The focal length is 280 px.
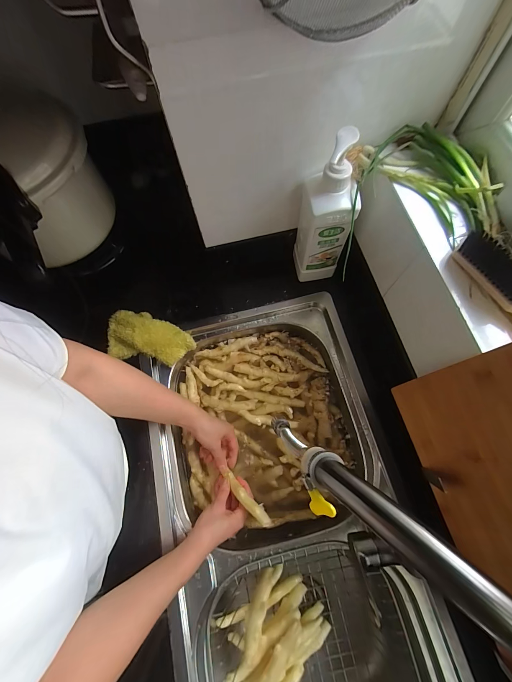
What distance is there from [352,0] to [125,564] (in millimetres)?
765

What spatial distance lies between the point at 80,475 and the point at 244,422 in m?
0.330

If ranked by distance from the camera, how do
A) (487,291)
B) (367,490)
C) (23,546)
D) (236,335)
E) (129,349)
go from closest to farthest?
(367,490) < (23,546) < (487,291) < (129,349) < (236,335)

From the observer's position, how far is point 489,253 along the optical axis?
33.2cm

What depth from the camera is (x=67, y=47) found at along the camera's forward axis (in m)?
0.542

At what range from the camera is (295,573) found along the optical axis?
1.718ft

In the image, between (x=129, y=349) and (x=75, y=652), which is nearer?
(x=75, y=652)

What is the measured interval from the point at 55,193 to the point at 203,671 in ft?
2.446

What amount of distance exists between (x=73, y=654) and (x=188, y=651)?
8.16 inches

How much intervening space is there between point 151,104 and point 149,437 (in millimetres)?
736

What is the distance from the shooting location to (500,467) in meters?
0.301

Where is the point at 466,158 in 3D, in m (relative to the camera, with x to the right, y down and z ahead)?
(0.280, -0.244, 0.374)

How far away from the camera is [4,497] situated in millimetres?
220

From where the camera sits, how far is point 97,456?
1.145ft

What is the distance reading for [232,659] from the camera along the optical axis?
467mm

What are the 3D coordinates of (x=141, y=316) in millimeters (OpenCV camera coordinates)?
(-225, -48, 550)

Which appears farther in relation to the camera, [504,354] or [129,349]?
[129,349]

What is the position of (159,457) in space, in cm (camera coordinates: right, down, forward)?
(-17.4, 21.1, 50.7)

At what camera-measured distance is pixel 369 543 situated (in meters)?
0.387

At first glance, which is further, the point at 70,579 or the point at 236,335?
the point at 236,335

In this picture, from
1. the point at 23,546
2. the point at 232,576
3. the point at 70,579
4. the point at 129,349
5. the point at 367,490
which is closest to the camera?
the point at 367,490

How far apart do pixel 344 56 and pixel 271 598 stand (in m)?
0.797

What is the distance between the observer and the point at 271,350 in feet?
2.022
